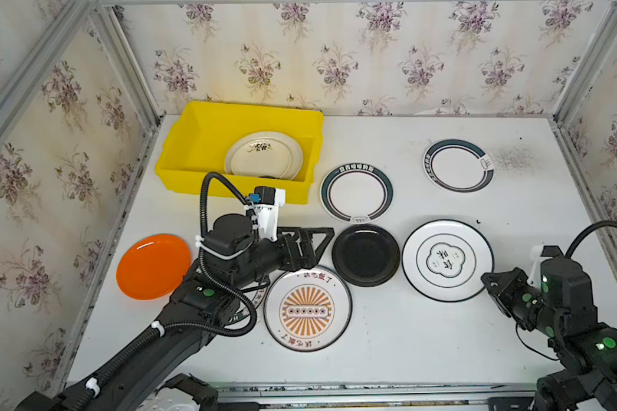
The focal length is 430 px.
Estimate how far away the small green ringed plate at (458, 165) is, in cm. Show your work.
True size ≈ 18.9 cm
Endpoints: (422, 165), (494, 165)
Size in the image = 494 - 422 = 72 px
Depth = focal length × true size / size in the image = 430 × 18.9 / 72 = 112.9 cm
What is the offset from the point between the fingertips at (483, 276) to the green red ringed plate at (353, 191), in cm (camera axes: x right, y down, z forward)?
-24.5, -14.4, 24.4
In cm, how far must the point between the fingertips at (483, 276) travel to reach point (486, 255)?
4.5
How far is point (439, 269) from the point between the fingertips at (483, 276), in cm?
8.5
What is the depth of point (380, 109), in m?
1.275
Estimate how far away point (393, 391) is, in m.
0.801
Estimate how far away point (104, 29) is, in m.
1.009
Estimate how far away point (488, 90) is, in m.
1.240
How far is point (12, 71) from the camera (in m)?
0.748
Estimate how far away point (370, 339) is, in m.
0.843
